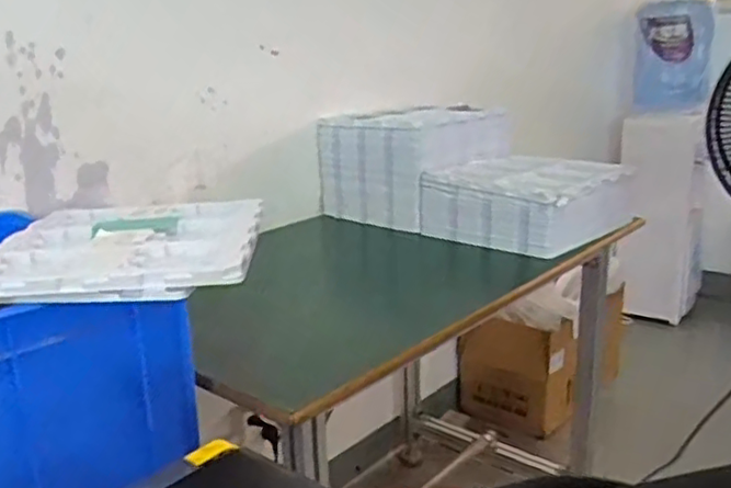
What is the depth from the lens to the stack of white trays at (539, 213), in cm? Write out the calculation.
Edge pixels: (419, 200), (633, 213)
True size parallel to the image plane ≈ 41.3 cm
Size in the image = √((633 - 419)² + (213 - 200)²) = 214 px
Focal length ≈ 700 px
Distance from the camera = focal length × true size / size in the image = 700 × 41.3 / 214 = 135.1 cm
